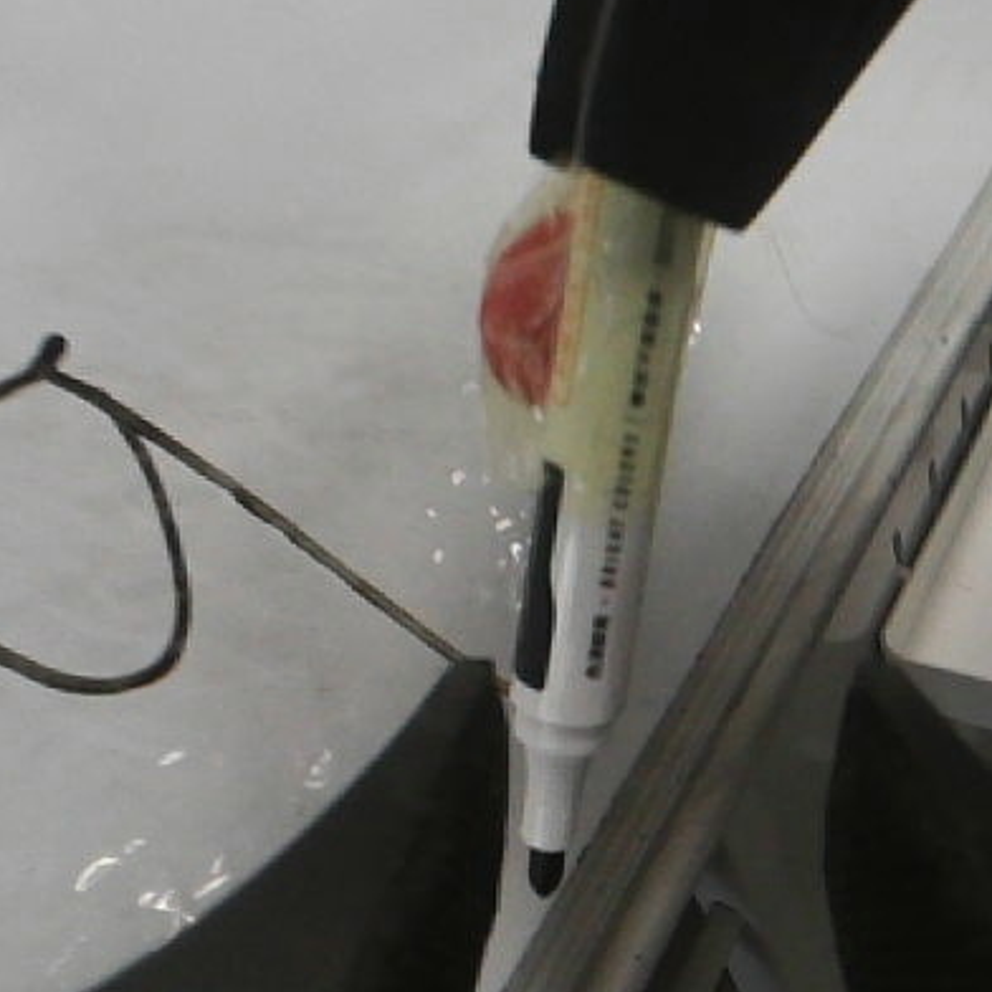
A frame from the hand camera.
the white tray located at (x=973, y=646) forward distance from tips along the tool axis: 0.30 meters
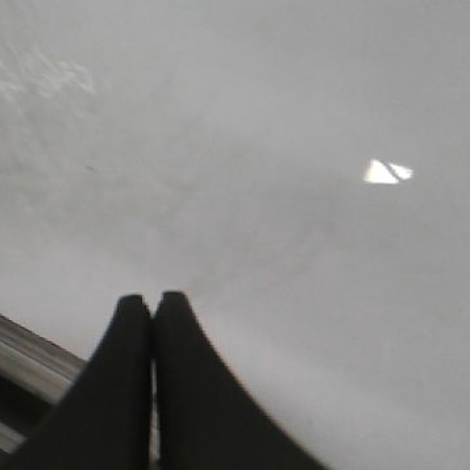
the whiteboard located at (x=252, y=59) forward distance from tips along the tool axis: 0.11 meters
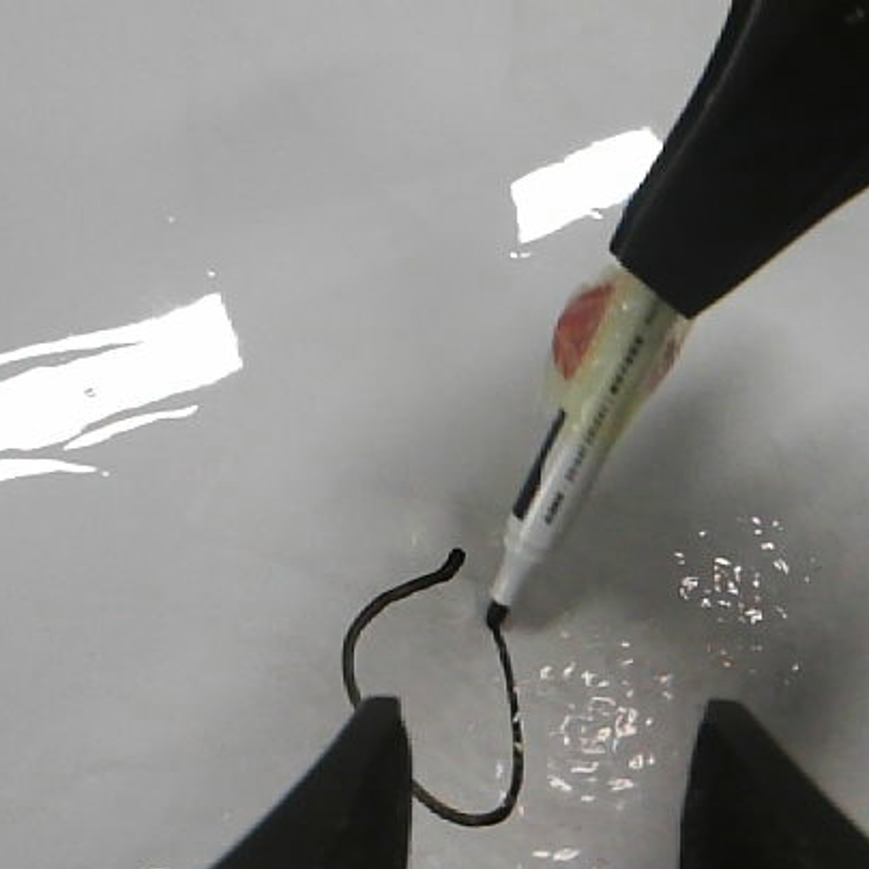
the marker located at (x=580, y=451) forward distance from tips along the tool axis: 0.13 meters
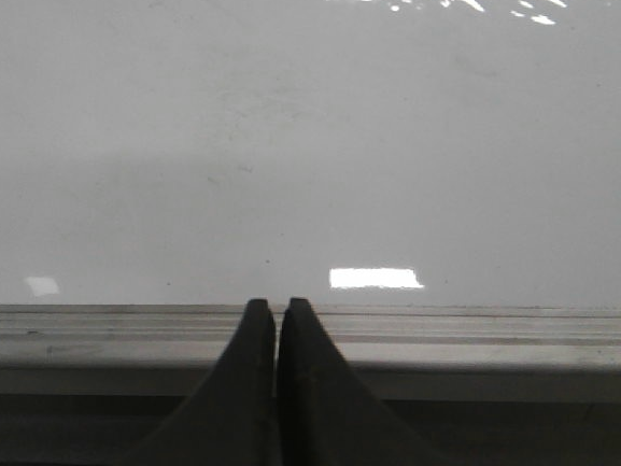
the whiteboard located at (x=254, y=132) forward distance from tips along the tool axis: 0.09 meters
